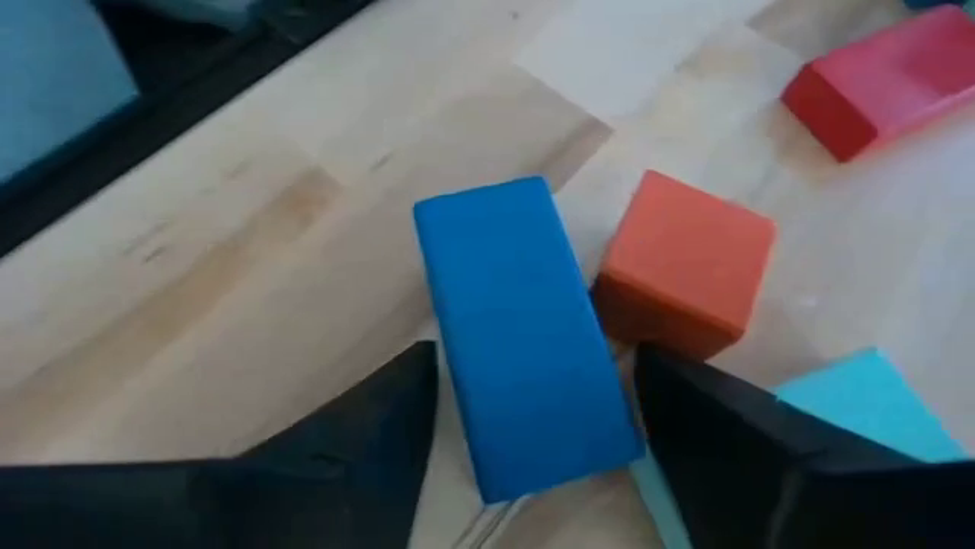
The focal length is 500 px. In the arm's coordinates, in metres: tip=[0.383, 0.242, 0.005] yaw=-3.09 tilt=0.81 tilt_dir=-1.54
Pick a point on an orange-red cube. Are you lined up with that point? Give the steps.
Orange-red cube: pixel (687, 275)
Going straight down, the gripper lands at: (545, 360)
Offset right in the image ~ 0.026 m
Offset up in the image ~ 0.012 m
Image right, in the arm's axes = (cos(yaw), sin(yaw)) = (cos(-3.09), sin(-3.09)) = (-0.999, -0.052)
Image up, in the arm's axes = (-sin(yaw), cos(yaw)) = (0.052, -0.999)
Move = offset right * image right + offset up * image up = 0.026 * (-0.999, -0.052) + 0.012 * (0.052, -0.999) = (-0.025, -0.013) m
Goal = tip + move = (0.383, 0.242) + (-0.025, -0.013) = (0.358, 0.229) m
Distance to move = sqrt((-0.025)**2 + (-0.013)**2) = 0.028 m
Lined up (within 0.02 m)? 0.028 >= 0.02, so no
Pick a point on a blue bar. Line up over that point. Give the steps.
Blue bar: pixel (524, 359)
Going straight down, the gripper lands at: (545, 360)
Offset right in the image ~ -0.006 m
Offset up in the image ~ -0.006 m
Image right, in the arm's axes = (cos(yaw), sin(yaw)) = (cos(-3.09), sin(-3.09)) = (-0.999, -0.052)
Image up, in the arm's axes = (-sin(yaw), cos(yaw)) = (0.052, -0.999)
Move = offset right * image right + offset up * image up = -0.006 * (-0.999, -0.052) + (-0.006) * (0.052, -0.999) = (0.006, 0.006) m
Goal = tip + move = (0.383, 0.242) + (0.006, 0.006) = (0.389, 0.248) m
Distance to move = sqrt(0.006**2 + 0.006**2) = 0.008 m
Already lined up (within 0.02 m)? 0.008 < 0.02, so yes
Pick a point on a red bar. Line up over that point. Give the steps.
Red bar: pixel (899, 77)
Going straight down, the gripper lands at: (545, 360)
Offset right in the image ~ 0.102 m
Offset up in the image ~ 0.081 m
Image right, in the arm's axes = (cos(yaw), sin(yaw)) = (cos(-3.09), sin(-3.09)) = (-0.999, -0.052)
Image up, in the arm's axes = (-sin(yaw), cos(yaw)) = (0.052, -0.999)
Move = offset right * image right + offset up * image up = 0.102 * (-0.999, -0.052) + 0.081 * (0.052, -0.999) = (-0.098, -0.086) m
Goal = tip + move = (0.383, 0.242) + (-0.098, -0.086) = (0.285, 0.156) m
Distance to move = sqrt((-0.098)**2 + (-0.086)**2) = 0.130 m
Already lined up (within 0.02 m)? 0.130 >= 0.02, so no
